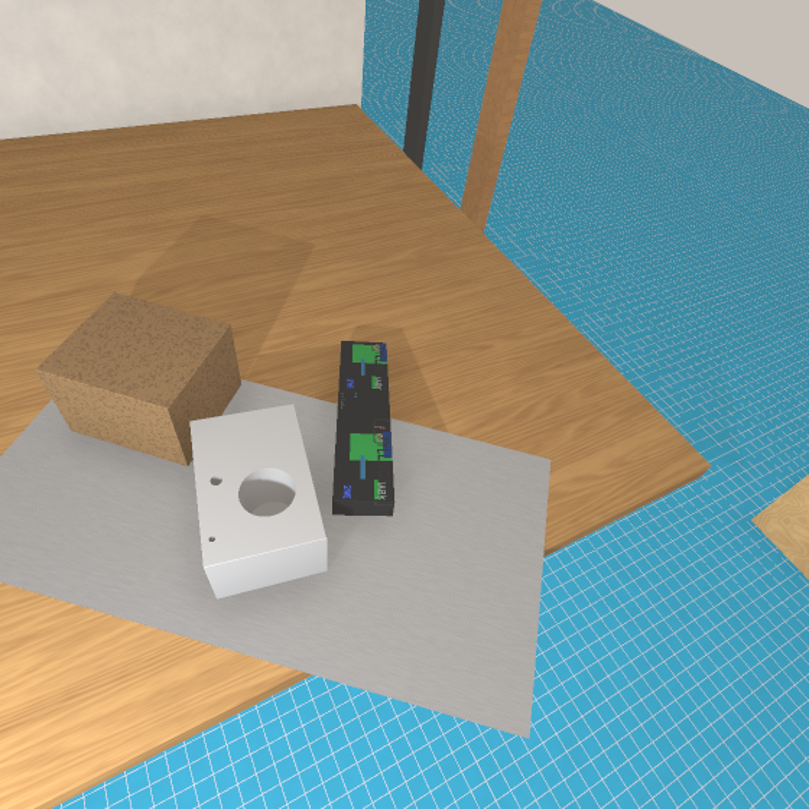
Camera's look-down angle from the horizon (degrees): 50
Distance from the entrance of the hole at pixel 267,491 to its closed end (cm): 6.3
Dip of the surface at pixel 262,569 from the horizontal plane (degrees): 90
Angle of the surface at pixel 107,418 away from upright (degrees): 0
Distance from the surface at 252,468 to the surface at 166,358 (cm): 14.5
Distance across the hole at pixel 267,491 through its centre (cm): 5.0
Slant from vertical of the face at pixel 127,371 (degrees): 90
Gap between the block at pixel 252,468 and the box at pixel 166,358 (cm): 1.0
